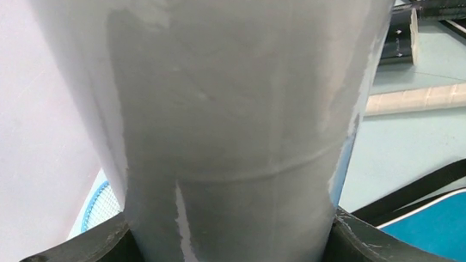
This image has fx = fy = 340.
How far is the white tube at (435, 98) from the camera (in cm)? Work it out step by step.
Real span ≈ 2.5 cm
Edge pixels: (434, 86), (436, 109)
Span in pixels = √((436 − 434)² + (109 − 86)²) = 23 px
Distance from the camera = focal length × real span ÷ span in pixels = 340 × 2.5 ÷ 23 = 37.0 cm
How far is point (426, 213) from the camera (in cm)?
34.7
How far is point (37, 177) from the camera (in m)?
0.628
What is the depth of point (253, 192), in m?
0.070
